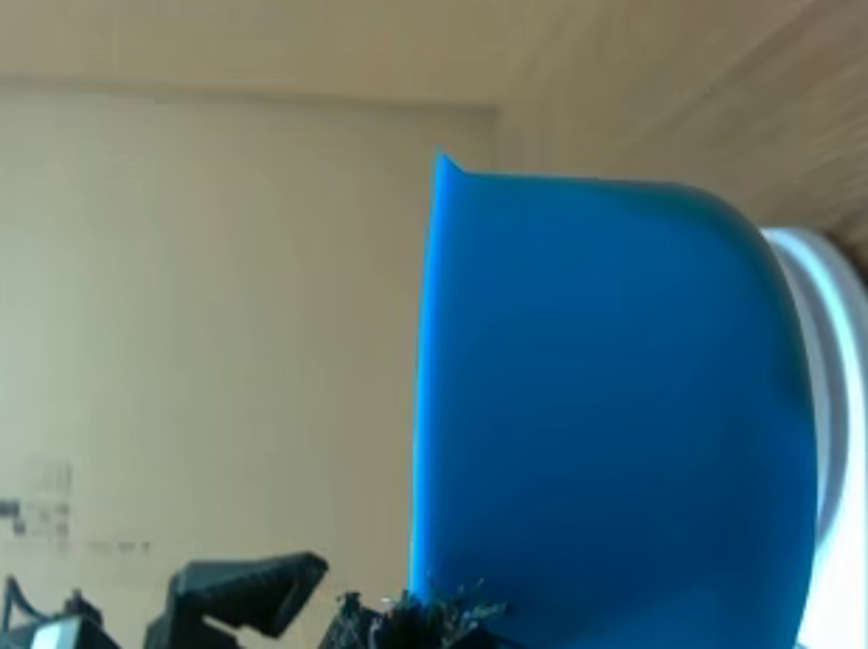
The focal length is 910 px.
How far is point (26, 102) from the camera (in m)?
1.068
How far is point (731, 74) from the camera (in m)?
0.476
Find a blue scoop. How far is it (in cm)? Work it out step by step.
Pixel: (613, 375)
Edge pixels: (418, 447), (816, 462)
Size in pixels = √((816 − 418)² + (462 − 447)²) = 398 px
Real size ≈ 4.7 cm
Depth = focal length × real size / size in pixels = 910 × 4.7 / 398 = 10.7 cm
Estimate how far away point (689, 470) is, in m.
0.103
